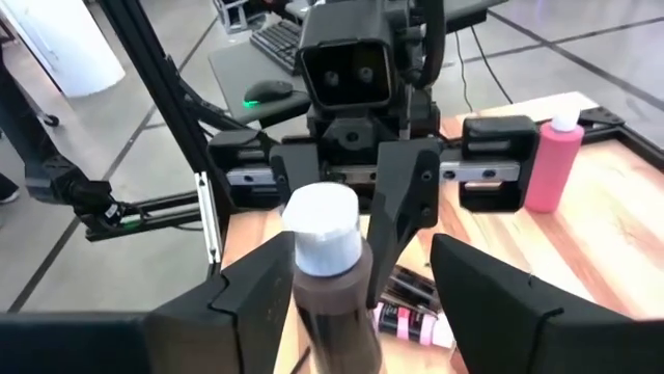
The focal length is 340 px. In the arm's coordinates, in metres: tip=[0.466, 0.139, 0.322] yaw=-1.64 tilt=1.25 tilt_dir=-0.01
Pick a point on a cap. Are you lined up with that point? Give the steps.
Cap: pixel (322, 212)
Spot straight below the gripper: (366, 257)
Offset right in the image ~ -0.012 m
Offset up in the image ~ 0.008 m
Image right, in the arm's axes = (cos(yaw), sin(yaw)) = (cos(-1.64), sin(-1.64)) = (-0.069, -0.998)
Image up, in the arm's axes = (-sin(yaw), cos(yaw)) = (0.998, -0.069)
Move = offset right * image right + offset up * image up = -0.012 * (-0.069, -0.998) + 0.008 * (0.998, -0.069) = (0.009, 0.011) m
Goal = tip + move = (0.466, 0.139) + (0.009, 0.011) = (0.475, 0.150) m
Distance to move = sqrt(0.009**2 + 0.011**2) = 0.014 m
Lined up (within 0.02 m)? 0.014 < 0.02, so yes
